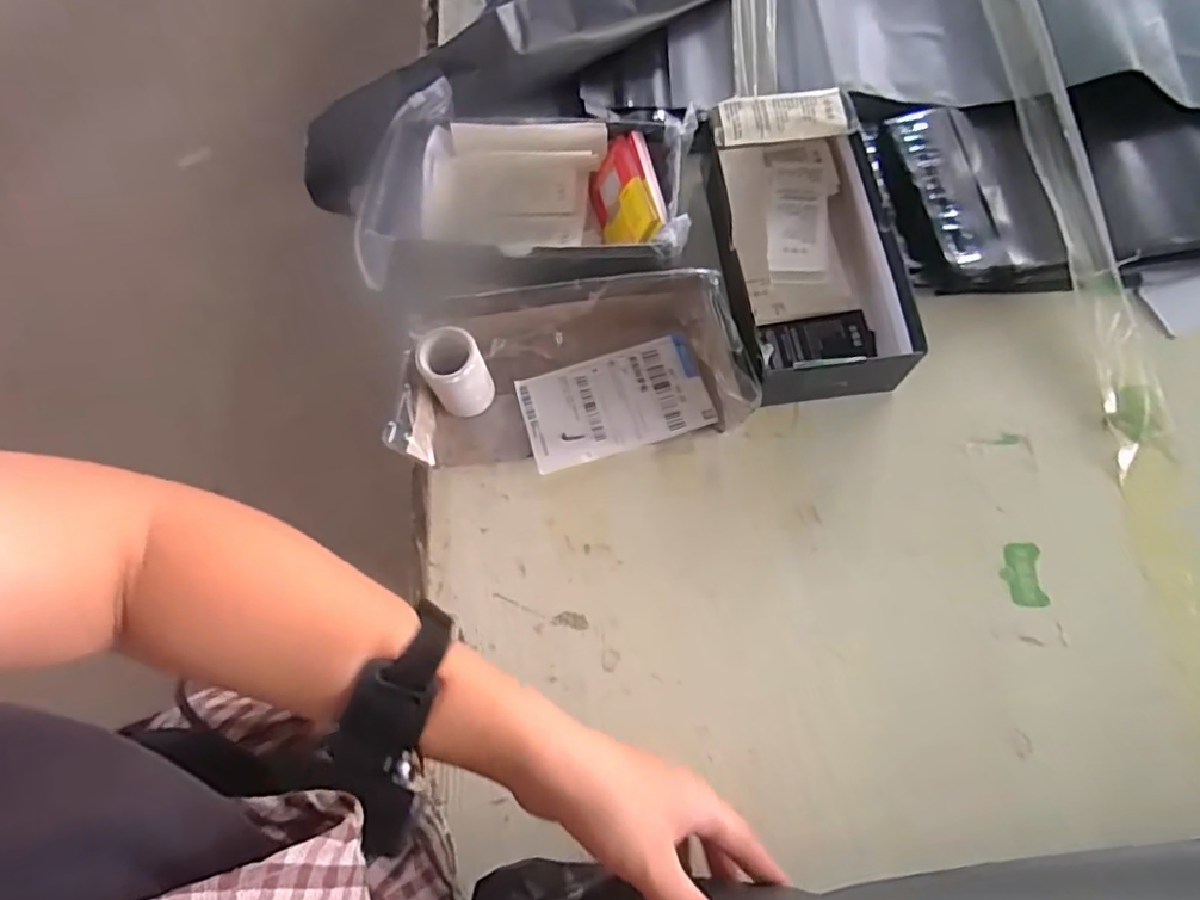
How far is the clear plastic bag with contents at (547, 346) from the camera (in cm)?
47.4
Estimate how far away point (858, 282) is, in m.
0.47
